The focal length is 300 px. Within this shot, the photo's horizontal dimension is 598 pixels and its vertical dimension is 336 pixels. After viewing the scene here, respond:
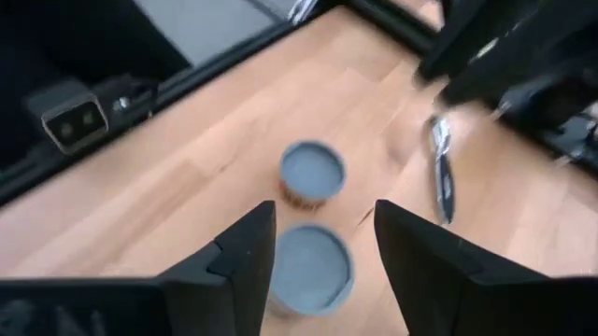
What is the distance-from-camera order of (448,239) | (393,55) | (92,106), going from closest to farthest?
(448,239) → (92,106) → (393,55)

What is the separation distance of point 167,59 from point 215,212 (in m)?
0.447

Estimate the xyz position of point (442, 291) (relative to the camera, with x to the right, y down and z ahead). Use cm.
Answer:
(3.1, 2.7, 6.5)

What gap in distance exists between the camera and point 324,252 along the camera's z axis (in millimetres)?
227

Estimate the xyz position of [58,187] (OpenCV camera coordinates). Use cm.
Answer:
(-20.7, 1.8, 25.9)

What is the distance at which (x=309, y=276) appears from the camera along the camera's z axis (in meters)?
0.217

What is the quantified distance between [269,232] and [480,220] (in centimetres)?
33.8

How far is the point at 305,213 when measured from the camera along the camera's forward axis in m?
0.298

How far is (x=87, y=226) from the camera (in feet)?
0.815

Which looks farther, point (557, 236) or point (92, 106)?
point (557, 236)

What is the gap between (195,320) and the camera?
0.139 ft

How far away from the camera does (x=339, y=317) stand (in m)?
0.258

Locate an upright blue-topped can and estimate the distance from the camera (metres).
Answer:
[310, 268], 0.220 metres

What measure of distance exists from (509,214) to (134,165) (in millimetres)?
417

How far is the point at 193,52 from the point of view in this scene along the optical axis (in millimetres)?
1398

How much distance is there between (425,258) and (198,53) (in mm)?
1524

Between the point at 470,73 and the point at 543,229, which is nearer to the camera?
the point at 470,73

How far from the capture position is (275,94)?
369 millimetres
